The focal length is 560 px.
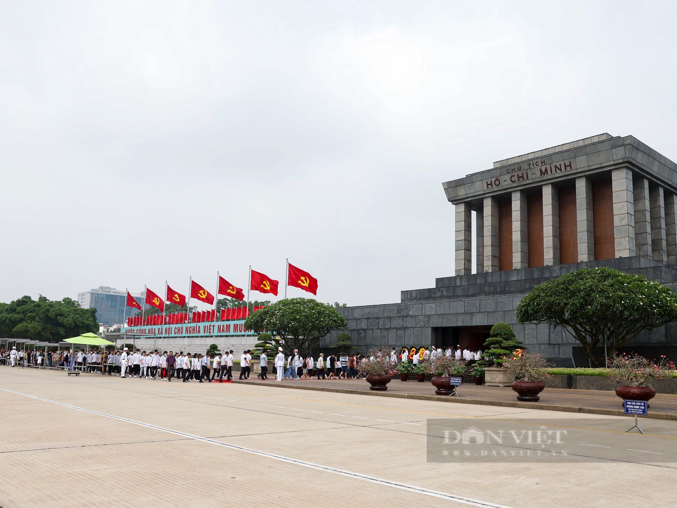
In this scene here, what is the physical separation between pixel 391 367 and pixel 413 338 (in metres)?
14.5

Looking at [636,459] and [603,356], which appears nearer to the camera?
[636,459]

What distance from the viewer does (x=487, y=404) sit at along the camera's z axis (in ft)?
60.3

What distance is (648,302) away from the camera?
78.9ft

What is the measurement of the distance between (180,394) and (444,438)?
514 inches

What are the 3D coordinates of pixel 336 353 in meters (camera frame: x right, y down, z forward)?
(-0.15, 7.83, 44.19)

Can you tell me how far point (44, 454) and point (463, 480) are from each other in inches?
230

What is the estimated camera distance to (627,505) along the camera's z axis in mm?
5853

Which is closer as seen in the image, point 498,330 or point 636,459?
point 636,459

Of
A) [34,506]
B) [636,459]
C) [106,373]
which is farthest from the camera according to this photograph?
[106,373]

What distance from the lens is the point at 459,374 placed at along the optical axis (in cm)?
2569

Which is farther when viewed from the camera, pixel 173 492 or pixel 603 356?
pixel 603 356

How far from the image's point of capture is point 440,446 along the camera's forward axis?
9.42 m

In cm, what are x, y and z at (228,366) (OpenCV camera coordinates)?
(-610, 622, 3117)

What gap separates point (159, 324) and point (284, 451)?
2556 inches

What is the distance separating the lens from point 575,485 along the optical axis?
6.73 meters

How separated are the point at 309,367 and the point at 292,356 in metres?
1.44

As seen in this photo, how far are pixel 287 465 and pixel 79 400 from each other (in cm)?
1154

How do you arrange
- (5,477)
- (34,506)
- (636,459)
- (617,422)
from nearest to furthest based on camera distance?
(34,506), (5,477), (636,459), (617,422)

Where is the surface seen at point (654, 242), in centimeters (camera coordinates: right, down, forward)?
(2294, -85, 4110)

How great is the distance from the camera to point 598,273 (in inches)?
1052

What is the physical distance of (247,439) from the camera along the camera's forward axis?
981 cm

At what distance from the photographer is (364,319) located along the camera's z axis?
42.6 meters
